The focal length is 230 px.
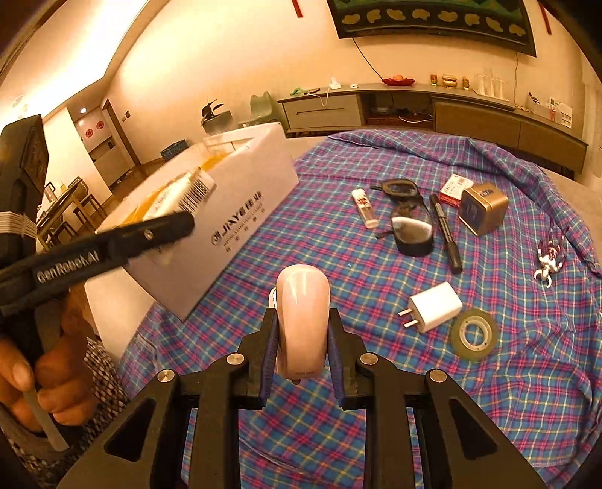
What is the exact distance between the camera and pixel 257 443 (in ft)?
0.47

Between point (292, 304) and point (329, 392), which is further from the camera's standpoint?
point (329, 392)

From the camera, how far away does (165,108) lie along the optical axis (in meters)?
2.42

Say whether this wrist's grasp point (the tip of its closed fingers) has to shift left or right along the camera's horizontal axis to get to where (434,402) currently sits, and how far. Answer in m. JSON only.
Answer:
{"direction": "right", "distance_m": 0.038}

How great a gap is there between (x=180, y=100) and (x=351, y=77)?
7.280 ft

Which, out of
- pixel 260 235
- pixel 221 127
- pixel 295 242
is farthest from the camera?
pixel 221 127

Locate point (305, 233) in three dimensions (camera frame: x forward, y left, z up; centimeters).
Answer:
(30.4, -0.6, 2.8)

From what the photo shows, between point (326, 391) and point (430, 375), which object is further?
point (326, 391)

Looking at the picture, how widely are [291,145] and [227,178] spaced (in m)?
0.36

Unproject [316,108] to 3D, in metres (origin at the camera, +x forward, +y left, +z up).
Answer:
(1.384, -0.113, 1.027)

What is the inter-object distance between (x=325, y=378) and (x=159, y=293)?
0.623 ft

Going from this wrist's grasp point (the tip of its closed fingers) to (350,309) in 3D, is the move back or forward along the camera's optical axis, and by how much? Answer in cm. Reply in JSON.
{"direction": "forward", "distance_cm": 8.3}

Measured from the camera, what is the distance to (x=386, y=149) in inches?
16.51

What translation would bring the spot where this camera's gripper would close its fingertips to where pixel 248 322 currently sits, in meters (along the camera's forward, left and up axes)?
(0.102, 0.056, -0.034)

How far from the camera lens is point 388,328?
187 millimetres

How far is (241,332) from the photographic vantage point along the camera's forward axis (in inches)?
8.86

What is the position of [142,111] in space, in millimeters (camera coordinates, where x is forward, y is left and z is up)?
(2658, 2675, 2419)

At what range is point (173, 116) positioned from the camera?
2.48 metres

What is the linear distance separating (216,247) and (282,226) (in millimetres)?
99

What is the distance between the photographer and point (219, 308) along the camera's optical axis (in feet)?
0.83

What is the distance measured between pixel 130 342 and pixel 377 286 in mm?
337

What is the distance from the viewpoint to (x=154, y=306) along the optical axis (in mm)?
283

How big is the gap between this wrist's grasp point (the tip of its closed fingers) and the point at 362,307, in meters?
0.10

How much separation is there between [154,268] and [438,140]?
51.4 centimetres

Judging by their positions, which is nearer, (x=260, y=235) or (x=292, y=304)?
(x=292, y=304)

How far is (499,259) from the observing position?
188 mm

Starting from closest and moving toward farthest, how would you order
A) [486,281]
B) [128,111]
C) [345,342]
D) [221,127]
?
[345,342] → [486,281] → [221,127] → [128,111]
